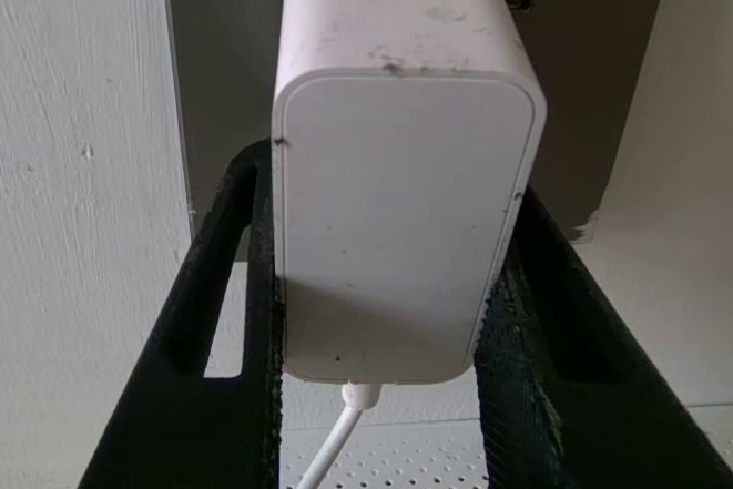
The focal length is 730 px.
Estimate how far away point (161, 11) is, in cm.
14.0
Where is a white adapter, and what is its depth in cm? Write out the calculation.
Pixel: (407, 107)
Edge pixels: (272, 140), (535, 146)
Size in pixels = √((535 − 272)² + (146 − 140)²) = 263 px
Real size ≈ 3.1 cm
Depth = focal length × real size ÷ size in pixels = 730 × 3.1 ÷ 263 = 8.6 cm
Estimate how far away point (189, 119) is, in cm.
14.1
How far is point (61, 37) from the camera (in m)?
0.142
